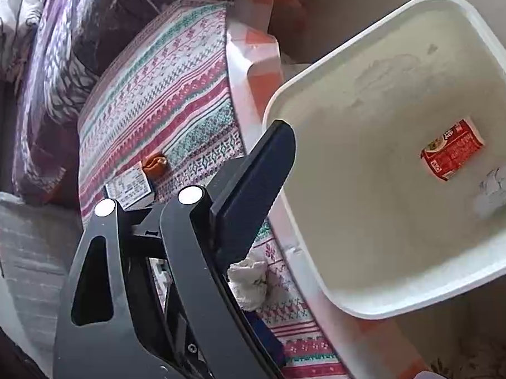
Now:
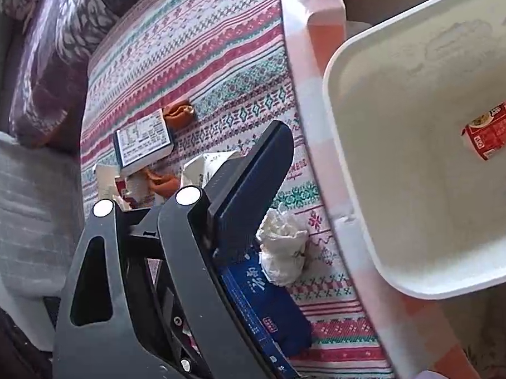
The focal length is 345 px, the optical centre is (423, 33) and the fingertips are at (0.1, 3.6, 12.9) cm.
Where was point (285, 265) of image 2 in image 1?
[249, 293]
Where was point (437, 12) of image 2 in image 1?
[359, 51]
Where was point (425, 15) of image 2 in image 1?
[348, 55]
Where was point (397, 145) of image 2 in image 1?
[350, 176]
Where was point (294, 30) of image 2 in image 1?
[237, 82]
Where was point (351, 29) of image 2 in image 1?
[290, 74]
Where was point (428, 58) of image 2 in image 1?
[363, 93]
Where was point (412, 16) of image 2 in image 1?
[335, 58]
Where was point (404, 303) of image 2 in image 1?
[356, 323]
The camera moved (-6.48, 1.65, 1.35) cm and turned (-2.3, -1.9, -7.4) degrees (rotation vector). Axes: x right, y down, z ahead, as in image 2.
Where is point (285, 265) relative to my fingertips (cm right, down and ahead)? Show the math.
In image 1: (249, 293)
Lens distortion: too large to triangulate
Depth by eye ≈ 20.7 cm
Right of the camera ≈ -10.7 cm
Down from the camera ≈ 18.1 cm
From the fingertips = (right, down, depth) − fingertips = (-10.7, 18.1, 20.7) − (0.1, 3.6, 12.9) = (-10.8, 14.5, 7.8) cm
Between the fingers? no
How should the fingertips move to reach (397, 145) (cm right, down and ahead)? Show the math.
In image 1: (350, 176)
Lens distortion: too large to triangulate
Depth by eye ≈ 37.7 cm
Right of the camera ≈ -3.0 cm
Down from the camera ≈ 12.8 cm
From the fingertips = (right, down, depth) − fingertips = (-3.0, 12.8, 37.7) − (0.1, 3.6, 12.9) = (-3.1, 9.2, 24.8) cm
Between the fingers? no
